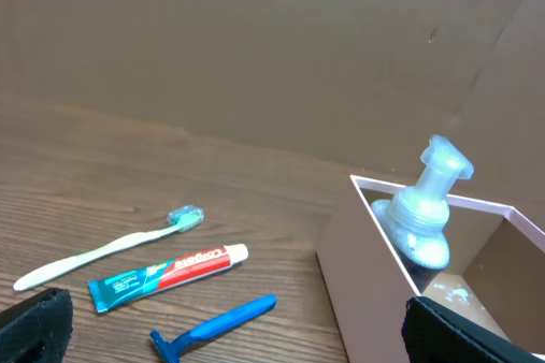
The bottle at (413, 216) sits 8.6 inches from the gripper's fingertips.
Projected onto the approach axis, the distance from the fingertips to the blue handle at (260, 306) comes to 6.0 inches.
To be in line with the blue handle at (260, 306), the fingertips should slide 0.8 inches to the right.
